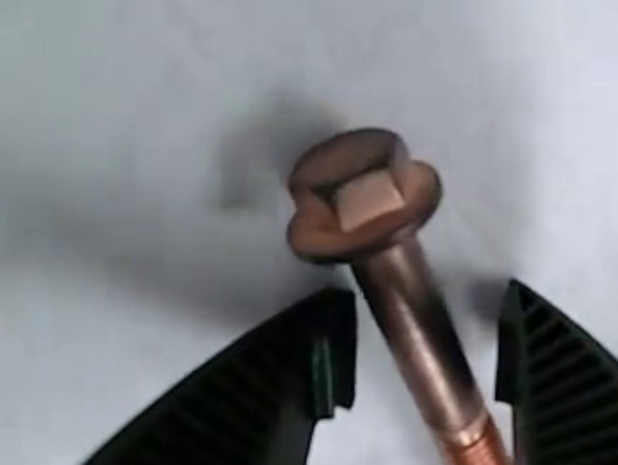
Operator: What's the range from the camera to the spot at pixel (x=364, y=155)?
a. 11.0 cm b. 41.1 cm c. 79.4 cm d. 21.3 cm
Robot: a
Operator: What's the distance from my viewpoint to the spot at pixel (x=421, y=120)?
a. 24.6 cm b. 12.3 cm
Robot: b
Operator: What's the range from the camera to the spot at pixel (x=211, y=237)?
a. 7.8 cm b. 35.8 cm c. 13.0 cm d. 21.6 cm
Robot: c
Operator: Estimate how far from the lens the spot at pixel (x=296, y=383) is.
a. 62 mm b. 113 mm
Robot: b
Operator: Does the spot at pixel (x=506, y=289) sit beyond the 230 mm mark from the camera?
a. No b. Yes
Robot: a
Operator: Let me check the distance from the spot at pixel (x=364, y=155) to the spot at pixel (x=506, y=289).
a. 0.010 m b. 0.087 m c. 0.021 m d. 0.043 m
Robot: d
